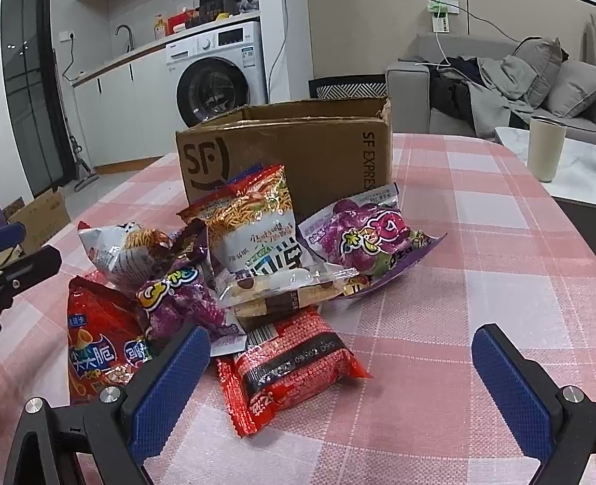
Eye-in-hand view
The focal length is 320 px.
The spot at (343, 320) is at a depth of 0.23 metres.
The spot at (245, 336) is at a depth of 0.19 metres.
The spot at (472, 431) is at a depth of 0.14 metres.
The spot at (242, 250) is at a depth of 0.23 metres.
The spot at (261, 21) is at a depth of 1.61 metres.
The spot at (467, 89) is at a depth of 1.29 metres.
